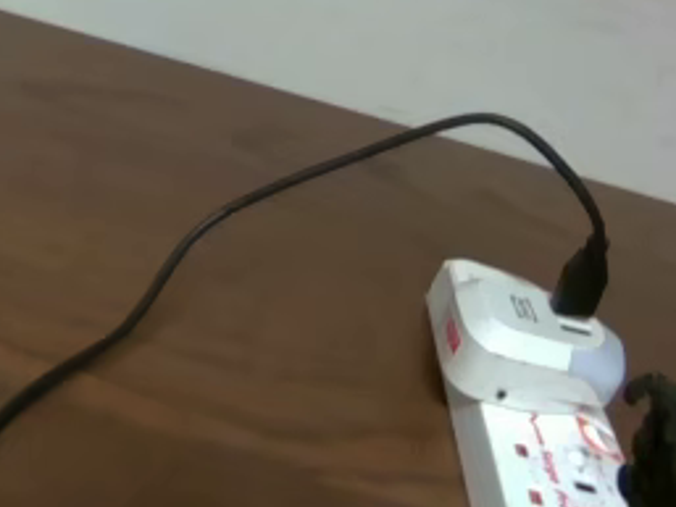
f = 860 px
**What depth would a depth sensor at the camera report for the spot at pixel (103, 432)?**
It's about 0.300 metres away.

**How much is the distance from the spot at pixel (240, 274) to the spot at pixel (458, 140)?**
Looks like 0.251 metres.

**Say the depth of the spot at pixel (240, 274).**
It's roughly 0.398 metres from the lens.

